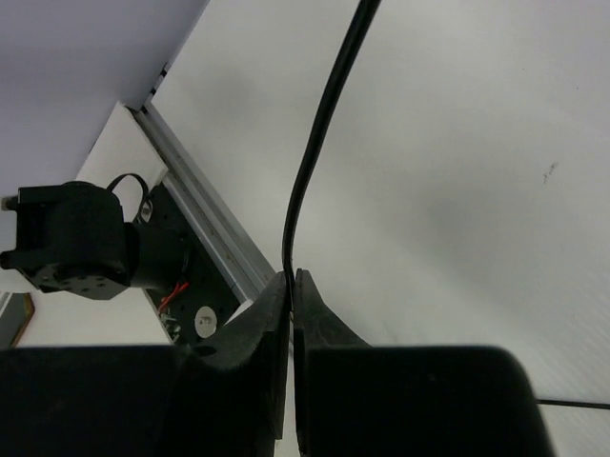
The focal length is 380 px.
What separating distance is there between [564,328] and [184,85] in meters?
0.45

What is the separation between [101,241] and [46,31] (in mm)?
319

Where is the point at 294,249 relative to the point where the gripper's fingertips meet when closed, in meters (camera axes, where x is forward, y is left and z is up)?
(0.169, 0.006, 0.004)

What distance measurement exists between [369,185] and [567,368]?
0.17m

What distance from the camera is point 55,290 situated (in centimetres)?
30.5

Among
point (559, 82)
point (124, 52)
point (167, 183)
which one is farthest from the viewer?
point (124, 52)

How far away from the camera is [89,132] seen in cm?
54.0

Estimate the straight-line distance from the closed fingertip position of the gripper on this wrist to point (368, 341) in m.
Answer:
0.14

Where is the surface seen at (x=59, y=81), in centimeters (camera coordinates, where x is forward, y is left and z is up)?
(47.8, 31.7, 19.3)

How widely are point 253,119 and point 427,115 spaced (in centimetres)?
17.8

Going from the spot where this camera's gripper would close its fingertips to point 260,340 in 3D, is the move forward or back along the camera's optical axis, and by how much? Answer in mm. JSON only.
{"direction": "back", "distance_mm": 69}

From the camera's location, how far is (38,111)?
48.7 centimetres

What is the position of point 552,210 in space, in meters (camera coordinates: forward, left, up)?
(0.213, -0.140, 0.012)

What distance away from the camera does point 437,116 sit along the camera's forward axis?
26.2 cm

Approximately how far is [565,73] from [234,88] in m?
0.30

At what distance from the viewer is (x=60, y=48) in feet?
1.50

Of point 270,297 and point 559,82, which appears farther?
point 559,82

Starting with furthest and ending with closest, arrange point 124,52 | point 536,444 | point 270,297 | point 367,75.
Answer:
point 124,52 → point 367,75 → point 270,297 → point 536,444

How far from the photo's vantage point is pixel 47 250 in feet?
0.89

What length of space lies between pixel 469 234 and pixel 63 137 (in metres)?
0.55

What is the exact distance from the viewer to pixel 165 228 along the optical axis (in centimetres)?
41.5

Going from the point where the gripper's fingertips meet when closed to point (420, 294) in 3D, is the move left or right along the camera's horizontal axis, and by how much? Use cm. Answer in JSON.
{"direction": "right", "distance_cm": 8.1}

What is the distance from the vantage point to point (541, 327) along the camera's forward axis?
207 mm

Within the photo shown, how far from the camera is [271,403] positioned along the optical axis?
6.6 cm

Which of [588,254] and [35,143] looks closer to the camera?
[588,254]

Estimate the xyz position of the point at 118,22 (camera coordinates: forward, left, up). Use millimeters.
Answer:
(472, 239, 265)
